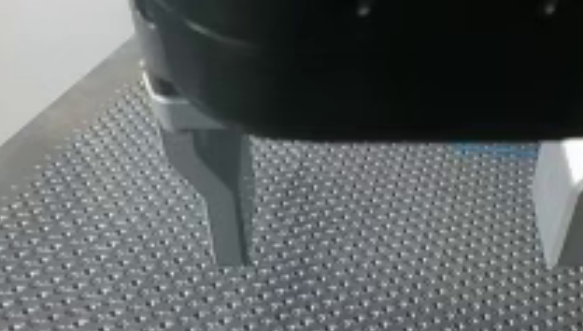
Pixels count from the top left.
Give the range difference of the spot at pixel (37,49) relative to the spot at pixel (393,326).
1156 mm.
Depth reading at the spot at pixel (71,231)?
737 mm.
farther from camera: the spot at pixel (1,228) or the spot at pixel (65,9)?
The spot at pixel (65,9).
